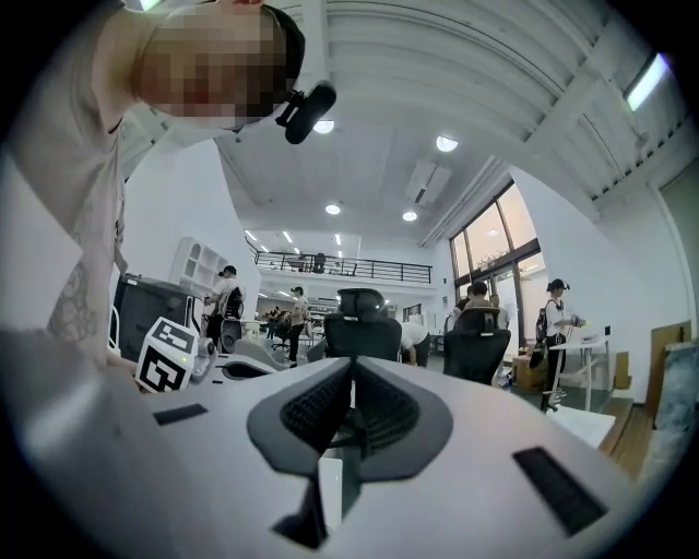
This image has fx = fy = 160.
[INFO] distance from camera to pixel [328, 337] (m): 0.97
[INFO] line length pixel [471, 204] to pixel [260, 246] (m): 7.19
[INFO] nearer to lens (pixel [484, 249] / pixel [333, 233]): pixel [484, 249]
